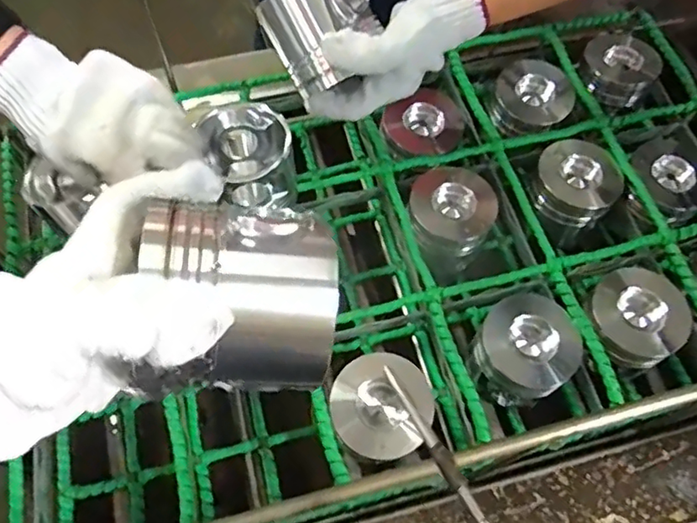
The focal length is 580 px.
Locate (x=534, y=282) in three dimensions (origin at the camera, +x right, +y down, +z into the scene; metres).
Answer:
(0.198, 0.023, 0.617)

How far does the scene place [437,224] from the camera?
0.624m

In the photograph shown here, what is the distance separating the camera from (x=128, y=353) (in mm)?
233

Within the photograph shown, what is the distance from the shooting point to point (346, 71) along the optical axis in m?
0.487

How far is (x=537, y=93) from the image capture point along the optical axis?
27.46 inches

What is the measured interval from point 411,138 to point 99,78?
355mm

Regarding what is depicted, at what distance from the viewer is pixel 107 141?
0.446m

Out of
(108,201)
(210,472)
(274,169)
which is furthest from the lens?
(210,472)

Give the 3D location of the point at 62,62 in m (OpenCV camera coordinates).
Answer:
(-0.222, -0.154, 0.450)

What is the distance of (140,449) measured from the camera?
587 mm

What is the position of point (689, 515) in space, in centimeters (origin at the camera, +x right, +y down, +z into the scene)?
(32.1, 23.8, 54.6)

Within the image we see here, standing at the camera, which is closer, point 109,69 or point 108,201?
point 108,201

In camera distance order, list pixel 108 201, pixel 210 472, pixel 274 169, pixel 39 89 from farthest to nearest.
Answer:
1. pixel 210 472
2. pixel 274 169
3. pixel 39 89
4. pixel 108 201

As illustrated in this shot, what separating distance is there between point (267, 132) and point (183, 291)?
369 mm

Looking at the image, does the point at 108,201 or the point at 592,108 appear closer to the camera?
the point at 108,201

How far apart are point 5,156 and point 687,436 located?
769 millimetres

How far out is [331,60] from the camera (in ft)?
1.564

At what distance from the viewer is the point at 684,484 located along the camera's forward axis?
1.833 feet

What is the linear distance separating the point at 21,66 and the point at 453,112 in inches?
19.85

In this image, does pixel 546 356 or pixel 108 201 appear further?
pixel 546 356

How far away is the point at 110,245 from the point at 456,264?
0.468 m

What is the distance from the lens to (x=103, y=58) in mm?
460

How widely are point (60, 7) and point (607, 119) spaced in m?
0.587
